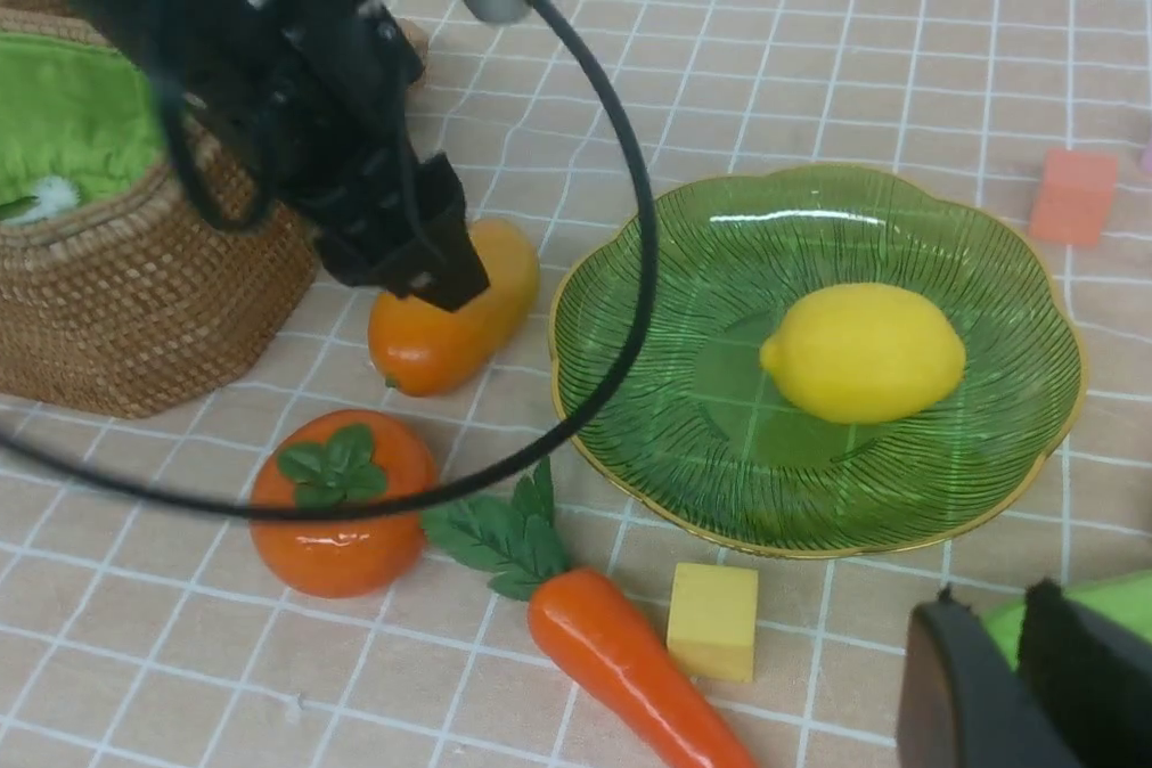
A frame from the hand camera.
The distance from the wicker basket near (x=105, y=309) to the lemon near (x=865, y=354) is 34.9 cm.
The lemon is approximately 6.4 cm in width.
The real-world length of the lemon comes to approximately 9.2 cm.
